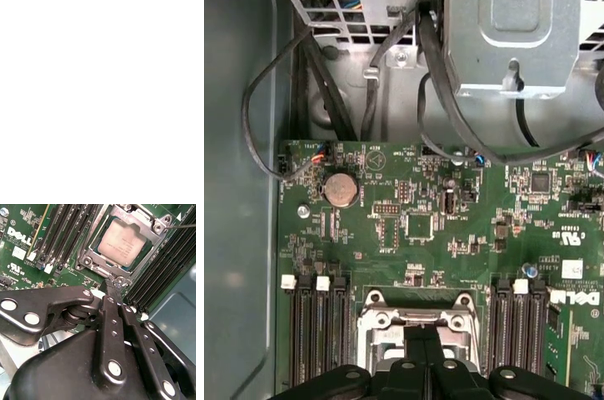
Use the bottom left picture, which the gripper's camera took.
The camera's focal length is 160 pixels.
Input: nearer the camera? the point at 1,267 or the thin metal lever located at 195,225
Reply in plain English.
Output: The thin metal lever located at 195,225, it seems.
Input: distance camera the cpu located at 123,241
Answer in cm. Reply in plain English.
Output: Roughly 17.4cm.
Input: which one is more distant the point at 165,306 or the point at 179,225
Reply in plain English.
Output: The point at 165,306 is the more distant one.
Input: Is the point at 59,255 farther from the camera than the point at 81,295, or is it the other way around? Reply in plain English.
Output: The point at 59,255 is deeper.
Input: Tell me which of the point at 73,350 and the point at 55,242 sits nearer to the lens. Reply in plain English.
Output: Pretty sure it's the point at 73,350.
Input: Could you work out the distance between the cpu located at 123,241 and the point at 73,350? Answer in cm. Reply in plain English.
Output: The distance is about 14.1cm.
